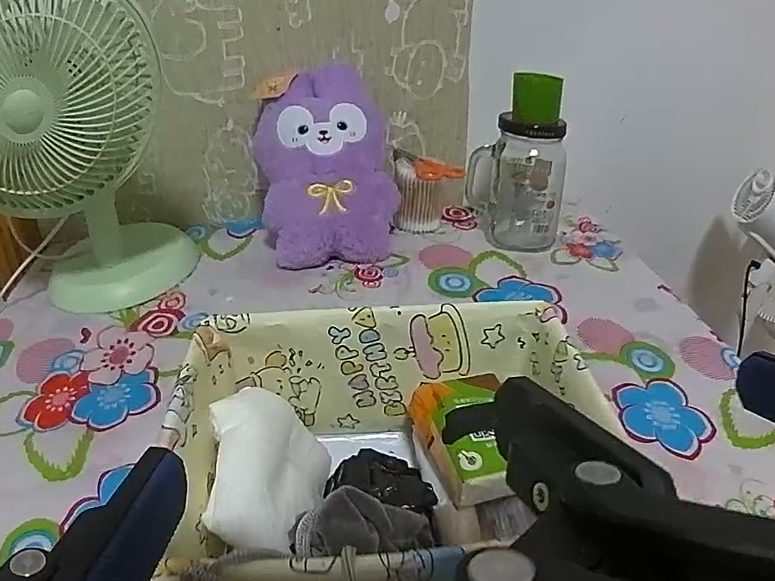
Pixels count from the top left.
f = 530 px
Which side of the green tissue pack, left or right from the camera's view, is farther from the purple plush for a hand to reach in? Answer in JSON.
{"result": "right"}
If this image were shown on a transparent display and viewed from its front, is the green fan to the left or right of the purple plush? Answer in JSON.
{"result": "left"}
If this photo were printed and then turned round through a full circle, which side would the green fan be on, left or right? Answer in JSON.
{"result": "left"}
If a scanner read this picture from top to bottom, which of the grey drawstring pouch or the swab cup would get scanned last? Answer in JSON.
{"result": "the grey drawstring pouch"}
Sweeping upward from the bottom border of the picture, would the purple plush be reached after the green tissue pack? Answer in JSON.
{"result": "yes"}
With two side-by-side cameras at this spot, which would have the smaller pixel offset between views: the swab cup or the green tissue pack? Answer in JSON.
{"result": "the swab cup"}
